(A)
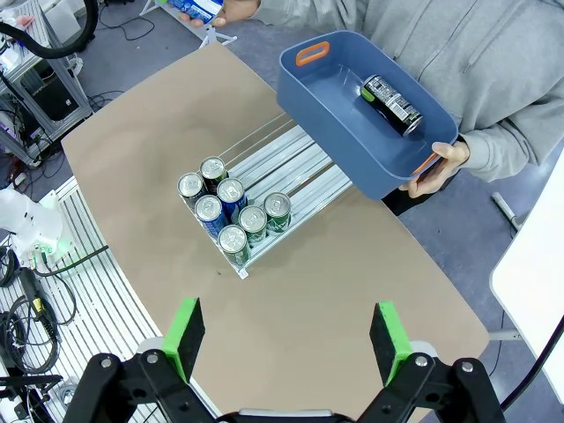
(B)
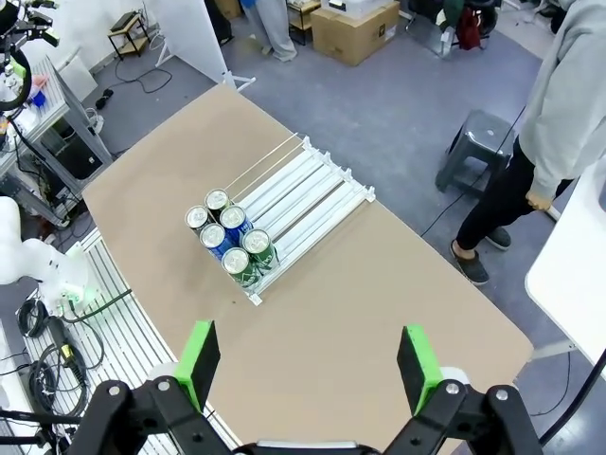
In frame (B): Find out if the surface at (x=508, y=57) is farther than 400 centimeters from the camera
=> No
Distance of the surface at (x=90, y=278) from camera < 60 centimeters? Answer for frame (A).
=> No
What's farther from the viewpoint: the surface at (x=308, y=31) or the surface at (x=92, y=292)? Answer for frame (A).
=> The surface at (x=308, y=31)
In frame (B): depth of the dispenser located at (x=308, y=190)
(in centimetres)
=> 83.1 centimeters
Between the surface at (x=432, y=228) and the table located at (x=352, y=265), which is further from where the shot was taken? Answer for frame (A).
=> The surface at (x=432, y=228)
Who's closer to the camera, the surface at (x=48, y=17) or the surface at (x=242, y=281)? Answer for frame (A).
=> The surface at (x=242, y=281)
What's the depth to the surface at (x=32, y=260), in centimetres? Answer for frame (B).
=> 71.9 centimeters
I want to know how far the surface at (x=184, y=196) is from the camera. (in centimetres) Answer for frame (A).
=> 60.9 centimeters
